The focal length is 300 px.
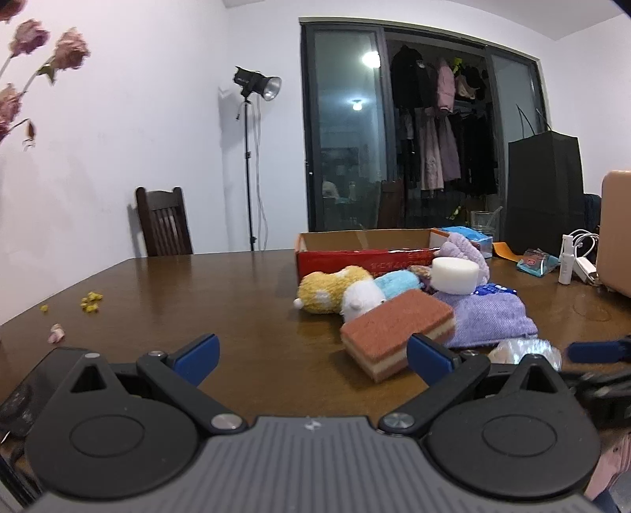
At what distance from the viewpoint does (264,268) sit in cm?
65.3

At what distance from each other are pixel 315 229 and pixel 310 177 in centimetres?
38.3

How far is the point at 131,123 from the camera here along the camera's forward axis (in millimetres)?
803

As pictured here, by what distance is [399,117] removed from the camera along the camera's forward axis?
3053mm

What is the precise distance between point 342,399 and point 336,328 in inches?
5.29

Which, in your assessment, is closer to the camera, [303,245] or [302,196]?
[303,245]

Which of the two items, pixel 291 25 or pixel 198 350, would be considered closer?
pixel 198 350

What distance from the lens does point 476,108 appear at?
9.388 feet

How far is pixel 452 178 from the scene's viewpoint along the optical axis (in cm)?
301.2

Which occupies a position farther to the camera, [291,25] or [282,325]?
[291,25]

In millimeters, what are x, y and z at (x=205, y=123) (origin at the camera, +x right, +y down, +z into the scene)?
(-674, -867, 1574)

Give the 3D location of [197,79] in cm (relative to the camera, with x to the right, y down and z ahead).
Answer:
(-67.9, -106.6, 135.6)

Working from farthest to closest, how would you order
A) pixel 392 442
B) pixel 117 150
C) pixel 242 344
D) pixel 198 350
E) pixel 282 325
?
1. pixel 117 150
2. pixel 282 325
3. pixel 242 344
4. pixel 198 350
5. pixel 392 442

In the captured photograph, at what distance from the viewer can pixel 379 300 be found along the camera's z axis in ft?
1.10

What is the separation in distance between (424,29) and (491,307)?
8.483ft

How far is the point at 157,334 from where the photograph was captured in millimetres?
343

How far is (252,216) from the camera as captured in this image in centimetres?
202.5

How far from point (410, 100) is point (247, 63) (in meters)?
1.60

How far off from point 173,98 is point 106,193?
0.69 metres

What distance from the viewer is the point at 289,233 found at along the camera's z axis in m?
2.09

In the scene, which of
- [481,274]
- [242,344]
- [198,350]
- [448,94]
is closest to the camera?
[198,350]

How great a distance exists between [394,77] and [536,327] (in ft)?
9.75

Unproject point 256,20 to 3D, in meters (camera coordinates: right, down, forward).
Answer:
(-0.465, -1.910, 1.685)
